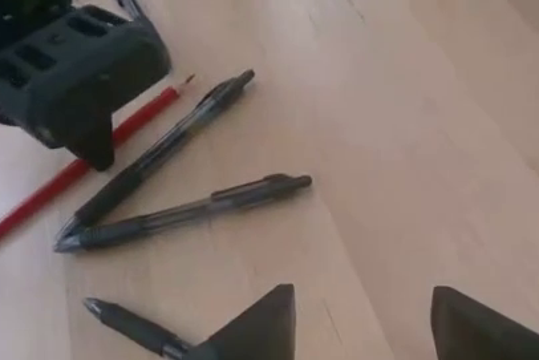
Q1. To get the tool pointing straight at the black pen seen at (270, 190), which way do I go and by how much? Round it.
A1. 4 centimetres to the left and 0 centimetres up should do it.

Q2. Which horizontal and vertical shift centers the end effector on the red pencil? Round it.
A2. Move 16 centimetres to the left and 0 centimetres up.

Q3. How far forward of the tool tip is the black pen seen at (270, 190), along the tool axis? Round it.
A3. That'd be 11 centimetres.

